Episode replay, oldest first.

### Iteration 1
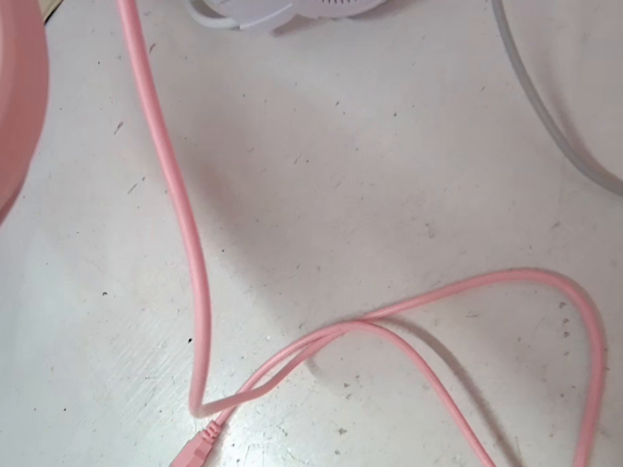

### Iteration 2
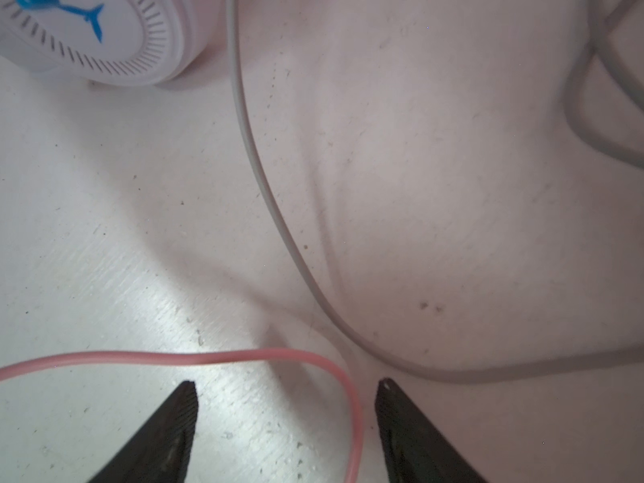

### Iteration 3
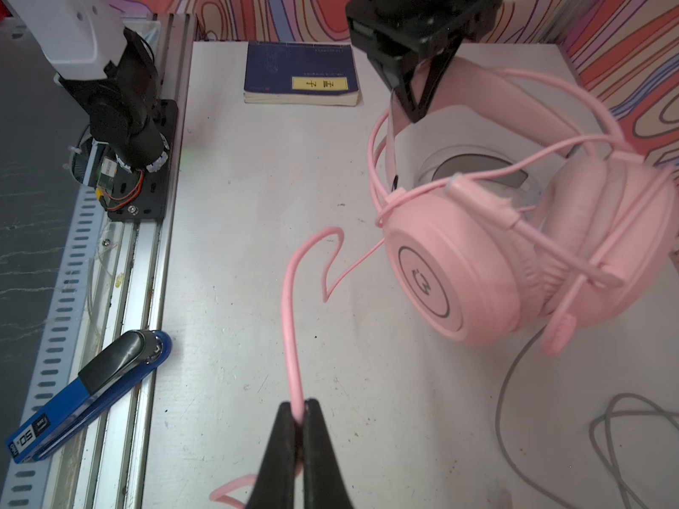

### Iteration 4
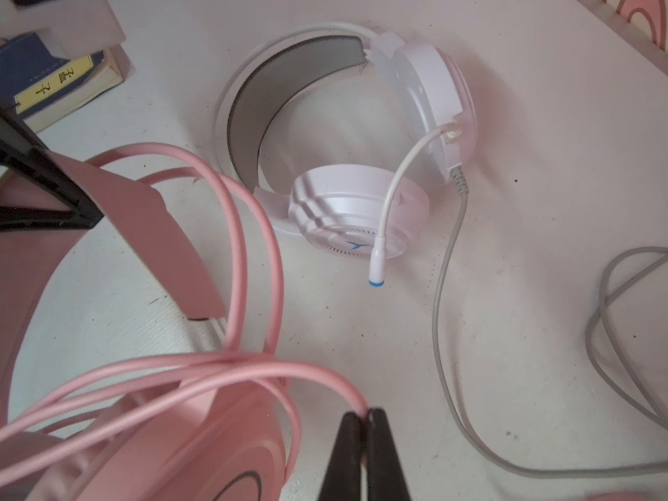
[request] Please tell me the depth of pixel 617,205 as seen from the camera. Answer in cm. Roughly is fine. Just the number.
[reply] 25
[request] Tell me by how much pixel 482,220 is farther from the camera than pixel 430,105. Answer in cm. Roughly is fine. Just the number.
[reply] 7
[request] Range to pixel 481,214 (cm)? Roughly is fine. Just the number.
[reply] 27
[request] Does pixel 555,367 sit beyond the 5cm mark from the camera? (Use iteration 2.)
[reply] yes
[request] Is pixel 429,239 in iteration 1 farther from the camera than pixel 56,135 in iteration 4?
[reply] no
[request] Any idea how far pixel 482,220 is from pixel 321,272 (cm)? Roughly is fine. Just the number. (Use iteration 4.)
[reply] 14
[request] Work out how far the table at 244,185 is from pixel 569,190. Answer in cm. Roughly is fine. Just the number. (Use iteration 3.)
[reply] 35
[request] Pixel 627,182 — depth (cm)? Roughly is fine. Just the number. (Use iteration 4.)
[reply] 25
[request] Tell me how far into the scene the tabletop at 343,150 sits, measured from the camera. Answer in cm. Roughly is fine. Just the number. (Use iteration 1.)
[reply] 27
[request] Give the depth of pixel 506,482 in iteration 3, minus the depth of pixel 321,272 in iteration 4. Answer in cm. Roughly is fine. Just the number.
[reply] 5
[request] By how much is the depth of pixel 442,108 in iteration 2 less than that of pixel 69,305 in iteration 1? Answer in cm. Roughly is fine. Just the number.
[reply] 20
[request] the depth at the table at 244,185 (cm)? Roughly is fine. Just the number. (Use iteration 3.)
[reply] 40
